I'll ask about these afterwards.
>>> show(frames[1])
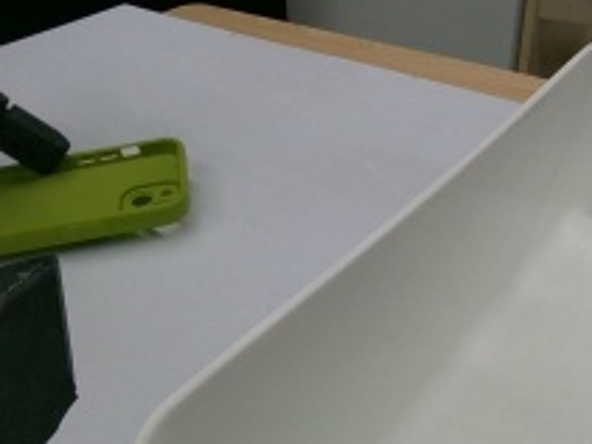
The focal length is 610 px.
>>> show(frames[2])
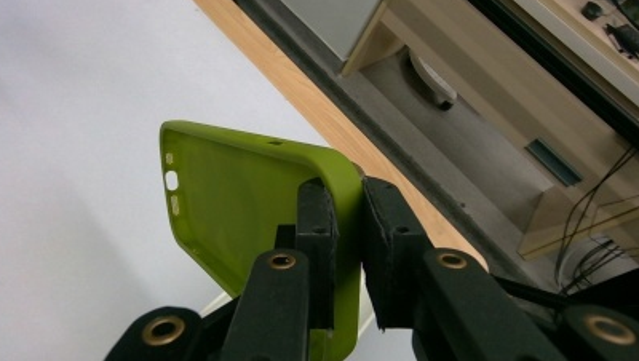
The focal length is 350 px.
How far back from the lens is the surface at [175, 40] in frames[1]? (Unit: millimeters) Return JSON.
{"estimate_mm": 617}

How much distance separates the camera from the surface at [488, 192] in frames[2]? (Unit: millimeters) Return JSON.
{"estimate_mm": 1695}

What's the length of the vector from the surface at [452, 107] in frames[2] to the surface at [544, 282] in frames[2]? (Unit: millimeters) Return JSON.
{"estimate_mm": 1014}

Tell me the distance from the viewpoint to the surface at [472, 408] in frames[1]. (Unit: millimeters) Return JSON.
{"estimate_mm": 226}

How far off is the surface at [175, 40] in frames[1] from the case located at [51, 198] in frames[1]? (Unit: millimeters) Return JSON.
{"estimate_mm": 308}

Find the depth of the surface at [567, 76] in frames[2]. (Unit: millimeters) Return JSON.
{"estimate_mm": 875}

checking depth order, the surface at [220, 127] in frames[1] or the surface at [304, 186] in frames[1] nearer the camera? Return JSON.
{"estimate": "surface at [304, 186] in frames[1]"}

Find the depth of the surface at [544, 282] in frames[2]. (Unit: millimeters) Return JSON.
{"estimate_mm": 1479}

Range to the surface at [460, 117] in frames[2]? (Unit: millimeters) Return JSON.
{"estimate_mm": 1982}

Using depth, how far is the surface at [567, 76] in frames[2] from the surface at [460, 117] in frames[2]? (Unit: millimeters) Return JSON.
{"estimate_mm": 1126}

